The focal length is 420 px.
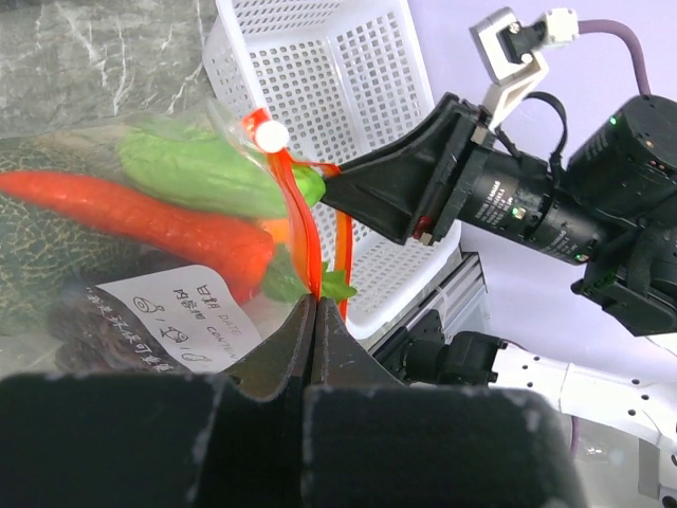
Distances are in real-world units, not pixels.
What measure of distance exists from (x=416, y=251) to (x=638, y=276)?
29.5 cm

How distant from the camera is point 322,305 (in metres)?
0.13

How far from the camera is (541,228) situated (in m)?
0.27

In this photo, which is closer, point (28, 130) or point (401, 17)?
point (28, 130)

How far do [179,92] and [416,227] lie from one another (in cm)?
26.2

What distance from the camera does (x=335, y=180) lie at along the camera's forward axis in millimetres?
294

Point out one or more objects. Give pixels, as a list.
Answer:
- carrot [159, 224]
- orange-red zipper [312, 238]

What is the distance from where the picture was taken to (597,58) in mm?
575

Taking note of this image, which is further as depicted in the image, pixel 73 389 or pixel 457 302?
pixel 457 302

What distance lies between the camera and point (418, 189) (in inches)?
10.97

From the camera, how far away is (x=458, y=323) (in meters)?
0.77

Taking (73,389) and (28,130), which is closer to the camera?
(73,389)

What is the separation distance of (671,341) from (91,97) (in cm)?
48.4

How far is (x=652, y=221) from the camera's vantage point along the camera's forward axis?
0.24m

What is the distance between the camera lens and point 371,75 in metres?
0.52

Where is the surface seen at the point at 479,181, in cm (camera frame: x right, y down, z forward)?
(9.4, -4.9, 27.1)

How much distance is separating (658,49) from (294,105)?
0.48m

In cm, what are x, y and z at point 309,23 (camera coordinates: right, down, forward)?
(-3.2, -27.0, 47.6)
